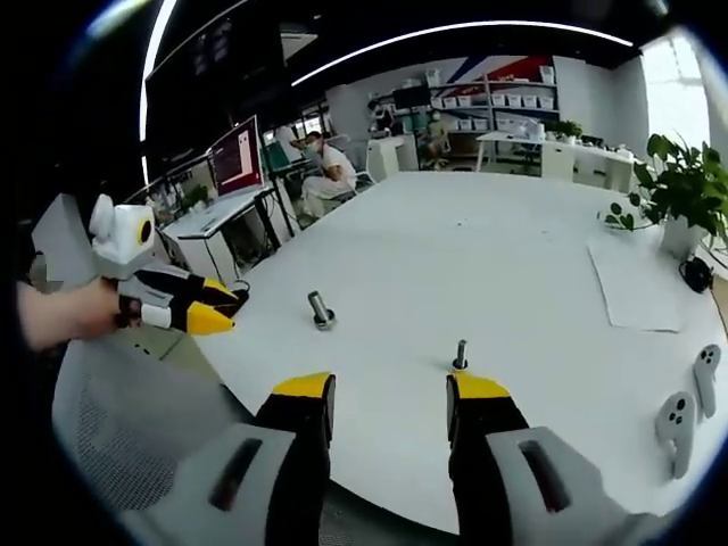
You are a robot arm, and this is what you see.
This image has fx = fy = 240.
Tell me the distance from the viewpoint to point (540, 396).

21.1 centimeters

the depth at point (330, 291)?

46.6 centimeters

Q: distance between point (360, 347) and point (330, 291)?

16.1 centimeters

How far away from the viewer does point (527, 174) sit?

329.3 centimeters

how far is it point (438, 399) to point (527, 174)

426.4 centimeters

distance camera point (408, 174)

114.9 centimeters

